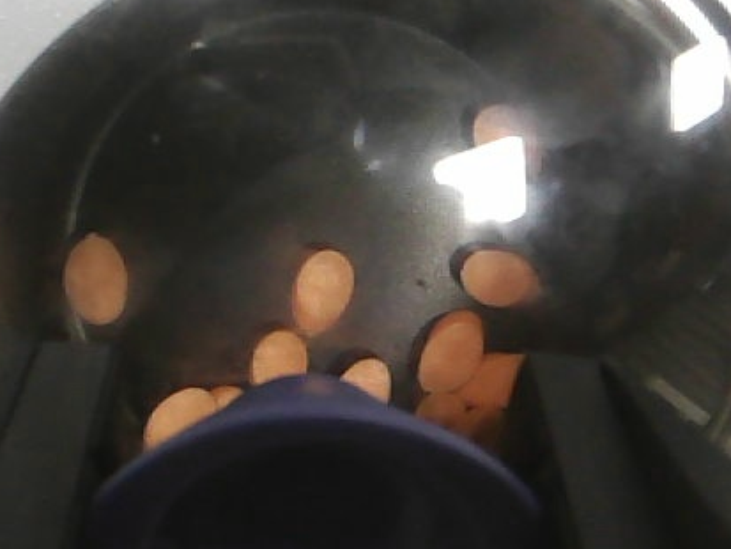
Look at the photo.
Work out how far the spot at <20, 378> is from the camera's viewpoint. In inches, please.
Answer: 4 in
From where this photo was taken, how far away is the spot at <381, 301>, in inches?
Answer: 9 in
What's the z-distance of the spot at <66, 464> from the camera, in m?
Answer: 0.09 m
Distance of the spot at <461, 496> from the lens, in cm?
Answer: 9 cm
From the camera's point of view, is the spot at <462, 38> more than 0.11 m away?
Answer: yes
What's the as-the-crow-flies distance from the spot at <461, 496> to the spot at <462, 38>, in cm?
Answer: 14 cm
